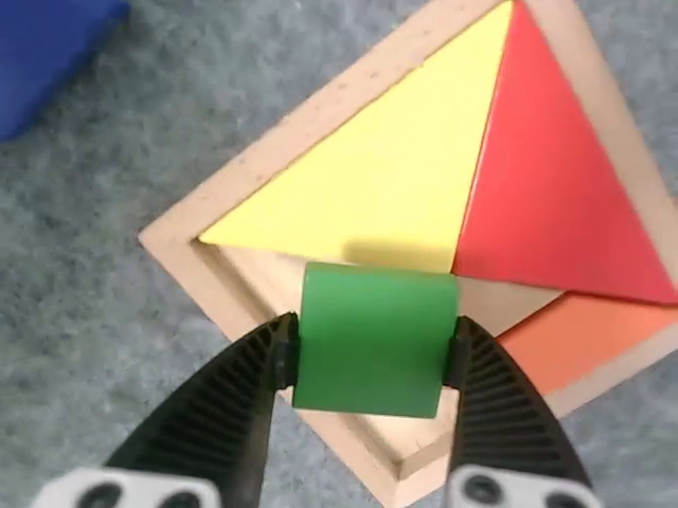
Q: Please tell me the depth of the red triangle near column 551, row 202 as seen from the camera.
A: 139 mm
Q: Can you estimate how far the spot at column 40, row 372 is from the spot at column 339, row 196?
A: 114 mm
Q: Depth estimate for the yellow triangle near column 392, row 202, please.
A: 138 mm
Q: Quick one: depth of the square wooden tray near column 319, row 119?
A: 130 mm
